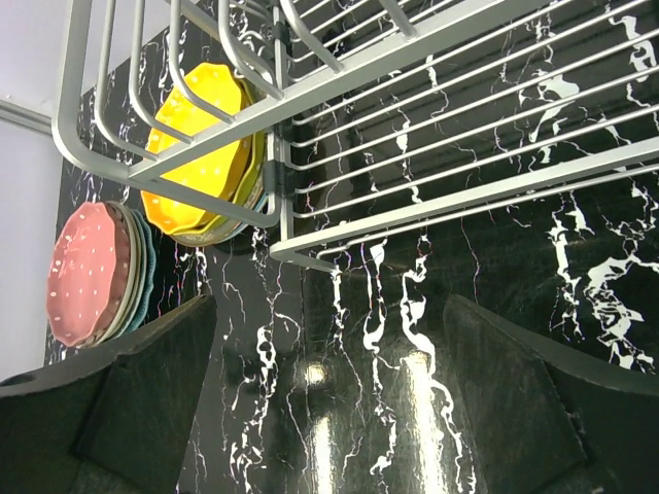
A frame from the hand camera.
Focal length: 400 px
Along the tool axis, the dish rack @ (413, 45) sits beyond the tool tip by 59 mm.
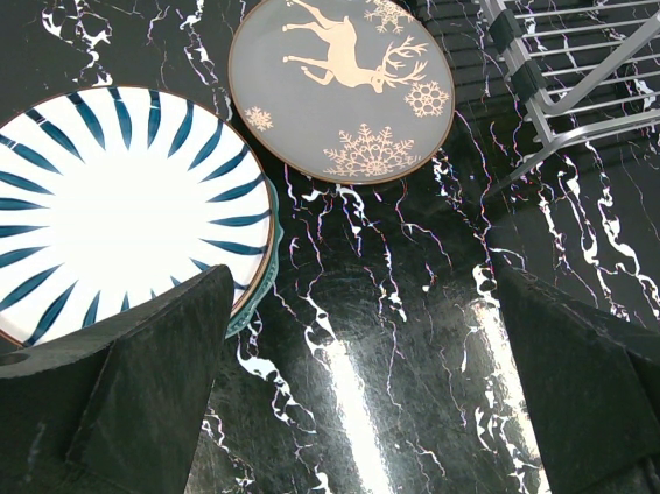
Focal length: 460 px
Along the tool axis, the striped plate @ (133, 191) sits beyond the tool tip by 147 mm.
